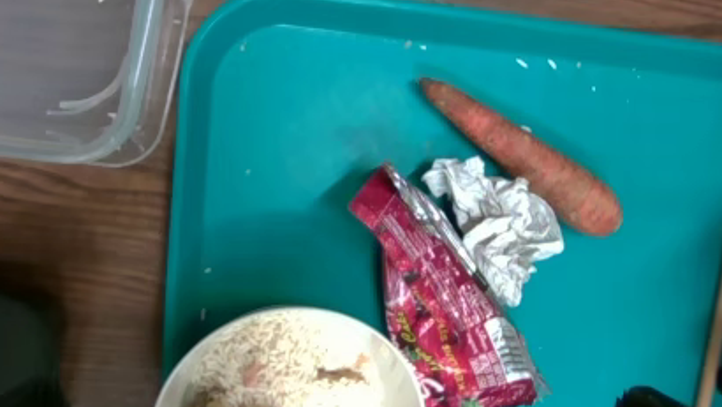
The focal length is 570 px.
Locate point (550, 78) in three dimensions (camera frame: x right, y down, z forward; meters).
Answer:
(0.099, -0.066, 0.304)

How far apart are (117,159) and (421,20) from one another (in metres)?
0.158

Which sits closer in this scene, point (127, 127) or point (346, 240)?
point (127, 127)

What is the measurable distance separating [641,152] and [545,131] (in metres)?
0.060

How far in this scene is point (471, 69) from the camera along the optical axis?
0.966 feet

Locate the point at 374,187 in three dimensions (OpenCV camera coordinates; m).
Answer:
(0.005, -0.007, 0.248)

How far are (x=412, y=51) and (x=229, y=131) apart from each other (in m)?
0.099

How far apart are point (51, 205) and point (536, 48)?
0.250 metres

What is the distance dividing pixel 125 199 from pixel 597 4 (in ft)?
0.865

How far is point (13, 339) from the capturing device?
0.834ft

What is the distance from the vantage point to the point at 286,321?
26.6cm

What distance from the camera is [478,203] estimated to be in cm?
26.9

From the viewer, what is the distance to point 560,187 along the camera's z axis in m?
0.282

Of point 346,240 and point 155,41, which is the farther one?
point 346,240

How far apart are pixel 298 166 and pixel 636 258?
0.197 metres

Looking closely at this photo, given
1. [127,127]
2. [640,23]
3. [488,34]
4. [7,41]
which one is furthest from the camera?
[640,23]

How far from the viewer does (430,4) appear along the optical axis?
0.274m

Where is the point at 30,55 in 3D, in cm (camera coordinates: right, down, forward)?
(-14.8, -6.6, 25.0)

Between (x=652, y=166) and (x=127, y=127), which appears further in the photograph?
(x=652, y=166)

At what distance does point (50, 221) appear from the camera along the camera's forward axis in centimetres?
26.1

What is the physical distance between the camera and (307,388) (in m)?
0.270

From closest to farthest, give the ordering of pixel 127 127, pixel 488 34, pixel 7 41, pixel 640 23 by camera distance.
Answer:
pixel 127 127 → pixel 7 41 → pixel 488 34 → pixel 640 23

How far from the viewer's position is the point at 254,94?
0.272 m
